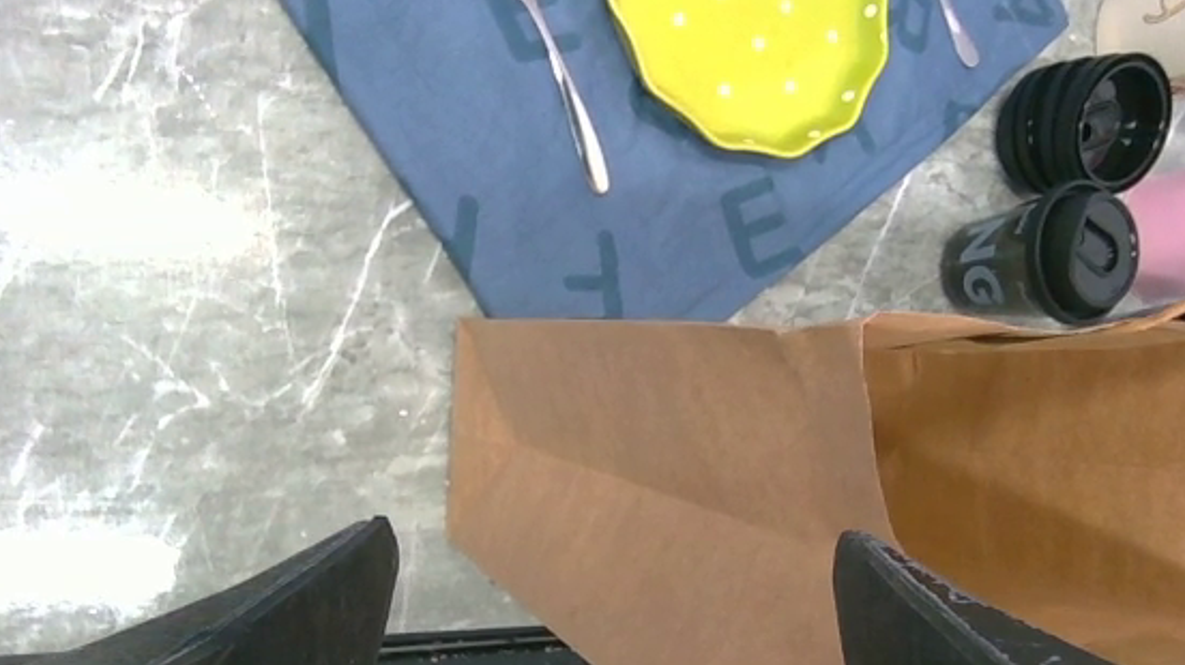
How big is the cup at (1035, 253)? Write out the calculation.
Physical size ≈ 11.9 cm
Opposite edges: (943, 253), (1136, 253)
Size in the image = 1136 - 943 = 193 px
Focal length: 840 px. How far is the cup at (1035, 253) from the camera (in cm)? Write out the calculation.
Distance = focal length · physical size / size in the image = 840 · 11.9 / 193 = 51.8 cm
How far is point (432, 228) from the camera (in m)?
0.434
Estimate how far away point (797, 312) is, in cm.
54.4
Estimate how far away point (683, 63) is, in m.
0.482
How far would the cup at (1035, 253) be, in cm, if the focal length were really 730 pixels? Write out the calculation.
Distance = focal length · physical size / size in the image = 730 · 11.9 / 193 = 45.0 cm
